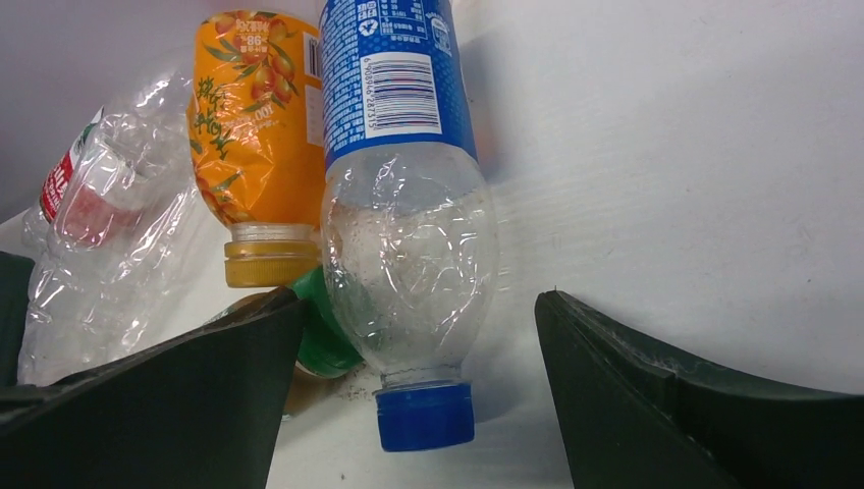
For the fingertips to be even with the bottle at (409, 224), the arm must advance 1.5 centimeters.
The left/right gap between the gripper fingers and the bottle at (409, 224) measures 0.3 centimeters to the left.
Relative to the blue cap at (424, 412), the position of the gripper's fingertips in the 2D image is higher.
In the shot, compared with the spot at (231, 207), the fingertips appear lower.
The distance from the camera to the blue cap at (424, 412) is 12.6 centimeters.
